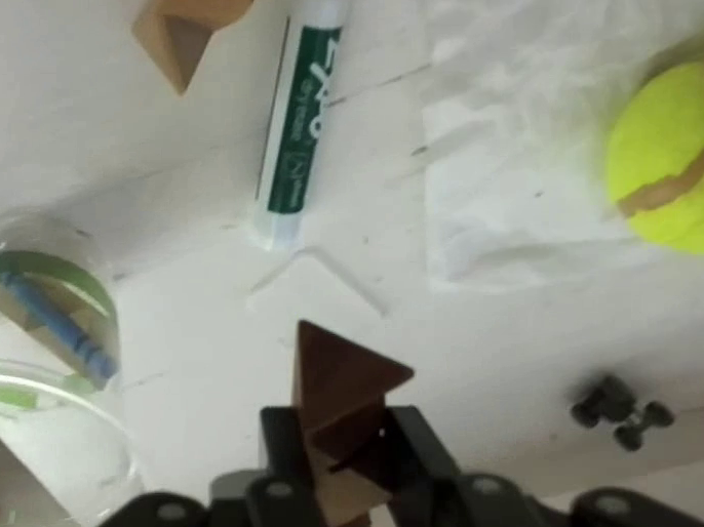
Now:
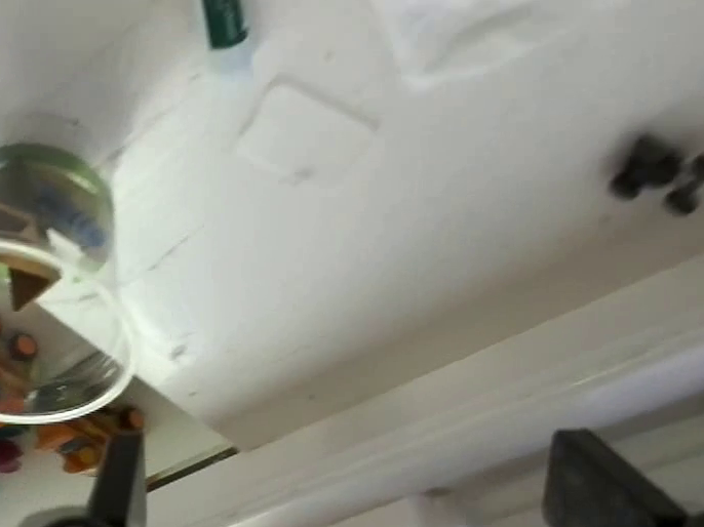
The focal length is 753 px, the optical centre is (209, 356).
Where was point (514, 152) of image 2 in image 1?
[497, 364]
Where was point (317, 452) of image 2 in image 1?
out of view
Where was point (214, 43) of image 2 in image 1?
[273, 205]
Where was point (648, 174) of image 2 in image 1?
[607, 409]
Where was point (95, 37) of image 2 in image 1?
[142, 162]
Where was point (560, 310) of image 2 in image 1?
hidden
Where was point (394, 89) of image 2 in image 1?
[414, 285]
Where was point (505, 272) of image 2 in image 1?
hidden
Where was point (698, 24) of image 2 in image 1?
[682, 295]
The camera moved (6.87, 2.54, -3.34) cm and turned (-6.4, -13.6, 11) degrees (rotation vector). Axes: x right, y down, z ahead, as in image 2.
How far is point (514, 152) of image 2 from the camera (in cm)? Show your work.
In image 1: (497, 364)
Lens distortion: small
Without the rotation = (497, 364) rotated by (6.4, 13.6, -11) degrees = (717, 193)
Parallax in x = 717 - 514 = 203 px
Pixels from centre = 717 - 209 = 508 px
Depth = (focal length * move right - pixels from centre * move ahead) / parallax = (753 * 6.87 - 508 * (-3.34)) / 203 = (5173.11 - (-1696.72)) / 203 = 6869.83 / 203 = 33.8 cm
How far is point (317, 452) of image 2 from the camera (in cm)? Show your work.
In image 1: out of view, so can't triangulate
Depth by eye: about 47.2 cm
